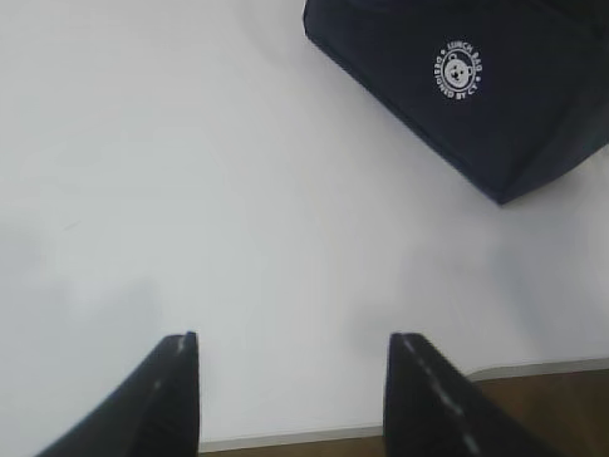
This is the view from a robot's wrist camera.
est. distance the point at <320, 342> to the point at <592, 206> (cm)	19.4
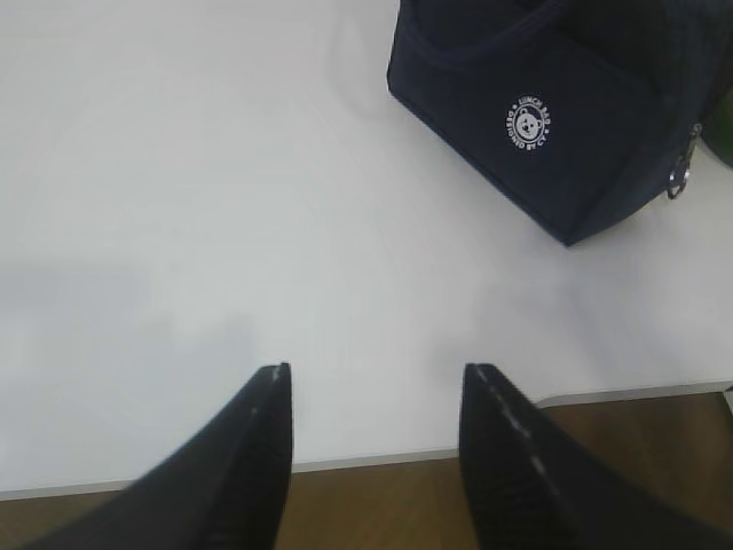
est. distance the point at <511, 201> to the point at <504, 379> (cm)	29.6
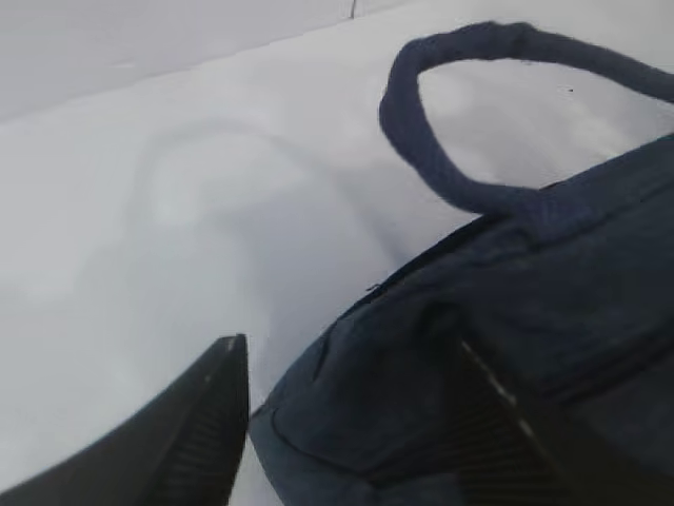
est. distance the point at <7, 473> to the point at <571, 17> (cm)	55.6
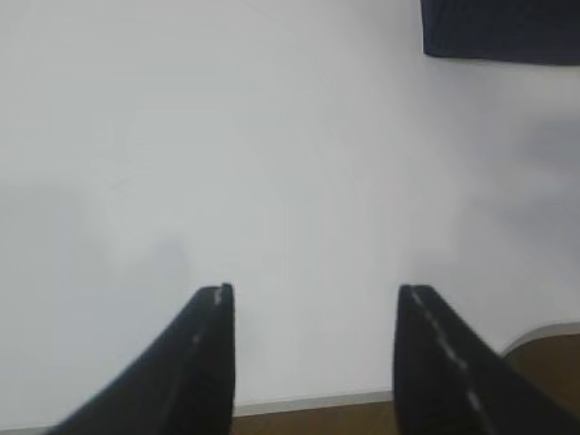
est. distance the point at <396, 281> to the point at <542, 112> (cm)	16.5
